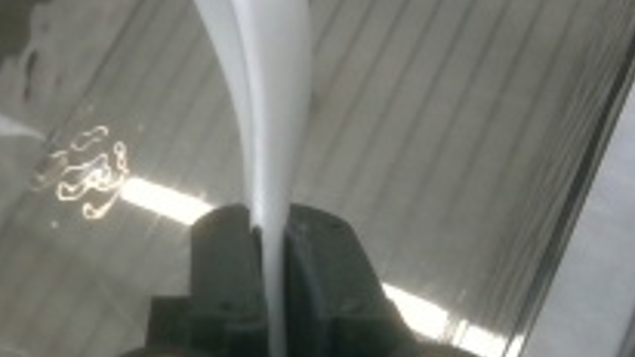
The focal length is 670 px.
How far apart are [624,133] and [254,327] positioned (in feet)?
0.60

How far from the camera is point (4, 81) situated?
0.19 m

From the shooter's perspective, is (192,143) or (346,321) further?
(192,143)

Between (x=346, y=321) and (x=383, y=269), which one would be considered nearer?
(x=346, y=321)

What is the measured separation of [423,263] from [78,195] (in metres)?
0.11

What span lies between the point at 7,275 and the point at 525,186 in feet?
0.55

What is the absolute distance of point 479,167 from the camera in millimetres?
219

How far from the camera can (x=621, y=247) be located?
0.21m

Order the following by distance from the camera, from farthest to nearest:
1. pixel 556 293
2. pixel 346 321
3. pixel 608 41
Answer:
1. pixel 608 41
2. pixel 556 293
3. pixel 346 321

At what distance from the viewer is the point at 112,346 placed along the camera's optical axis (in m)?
0.20

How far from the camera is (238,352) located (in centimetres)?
7.3

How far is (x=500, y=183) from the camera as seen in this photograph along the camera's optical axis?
0.22m

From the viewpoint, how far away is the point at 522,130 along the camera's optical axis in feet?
0.73

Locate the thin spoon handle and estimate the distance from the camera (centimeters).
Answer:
(254, 13), 9.4 centimeters

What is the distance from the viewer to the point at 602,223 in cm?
21.5

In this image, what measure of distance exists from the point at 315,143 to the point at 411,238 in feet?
0.14

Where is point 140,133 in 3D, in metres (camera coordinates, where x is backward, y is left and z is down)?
(-0.225, 0.061, -0.015)

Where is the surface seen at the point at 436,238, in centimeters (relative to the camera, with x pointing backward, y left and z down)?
(-21.1, -3.5, 1.9)
